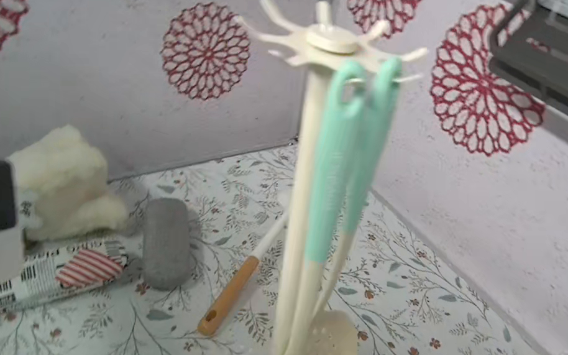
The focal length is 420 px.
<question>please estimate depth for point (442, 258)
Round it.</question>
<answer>Approx. 72cm.</answer>
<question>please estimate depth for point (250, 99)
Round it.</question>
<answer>Approx. 93cm.</answer>
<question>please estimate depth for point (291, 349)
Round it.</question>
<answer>Approx. 31cm.</answer>
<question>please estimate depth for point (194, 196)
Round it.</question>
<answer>Approx. 76cm.</answer>
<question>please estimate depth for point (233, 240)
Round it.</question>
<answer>Approx. 69cm.</answer>
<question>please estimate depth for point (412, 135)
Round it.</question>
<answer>Approx. 77cm.</answer>
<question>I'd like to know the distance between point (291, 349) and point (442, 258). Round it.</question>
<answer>Approx. 50cm.</answer>
